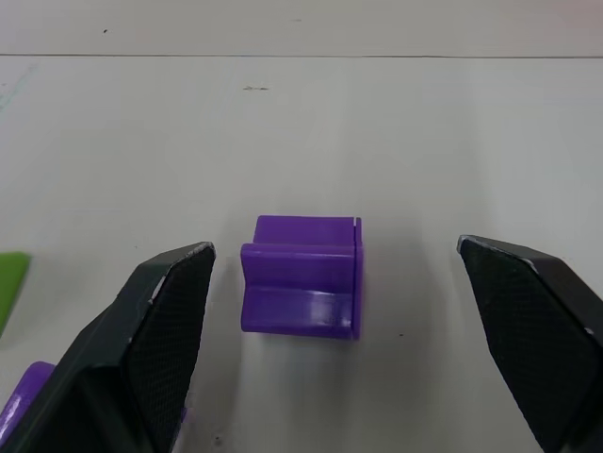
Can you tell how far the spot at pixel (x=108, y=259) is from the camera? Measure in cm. 12cm.
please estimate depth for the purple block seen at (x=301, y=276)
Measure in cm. 9cm.
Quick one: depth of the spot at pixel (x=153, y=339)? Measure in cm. 6cm.
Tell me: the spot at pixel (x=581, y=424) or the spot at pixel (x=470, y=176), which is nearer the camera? The spot at pixel (x=581, y=424).
